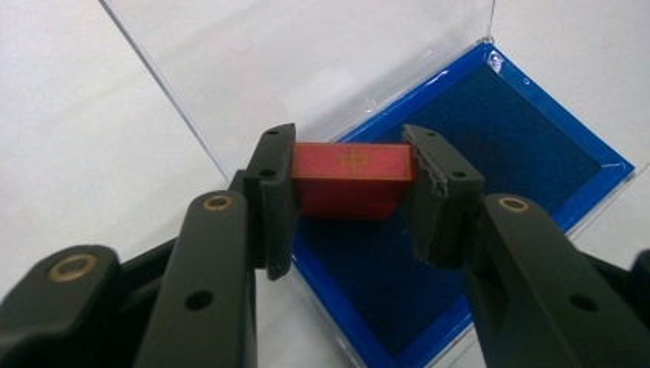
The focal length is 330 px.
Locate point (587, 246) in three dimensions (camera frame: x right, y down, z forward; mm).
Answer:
(111, 26, 138)

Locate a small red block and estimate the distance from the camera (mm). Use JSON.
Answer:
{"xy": [353, 180], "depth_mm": 98}

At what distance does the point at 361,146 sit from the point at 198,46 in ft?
0.39

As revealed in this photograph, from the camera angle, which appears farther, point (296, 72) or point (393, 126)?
point (296, 72)

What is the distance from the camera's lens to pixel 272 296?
0.427ft

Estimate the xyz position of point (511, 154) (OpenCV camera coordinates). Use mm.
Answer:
(78, -12, 138)

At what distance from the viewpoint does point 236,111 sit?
0.16 metres

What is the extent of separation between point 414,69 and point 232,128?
0.10 meters

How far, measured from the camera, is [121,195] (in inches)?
5.63

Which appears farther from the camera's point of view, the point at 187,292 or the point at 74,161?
the point at 74,161

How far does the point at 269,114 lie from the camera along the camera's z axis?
0.16m

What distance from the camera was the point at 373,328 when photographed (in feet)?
0.37

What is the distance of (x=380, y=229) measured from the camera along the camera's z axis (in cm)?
12.6

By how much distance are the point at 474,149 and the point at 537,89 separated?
0.04 m

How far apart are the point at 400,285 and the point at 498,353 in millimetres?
53

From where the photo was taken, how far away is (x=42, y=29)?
0.570 ft

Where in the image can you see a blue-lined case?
(491,177)

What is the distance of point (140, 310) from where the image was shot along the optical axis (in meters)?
0.07

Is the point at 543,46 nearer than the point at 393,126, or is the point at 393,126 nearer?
the point at 393,126
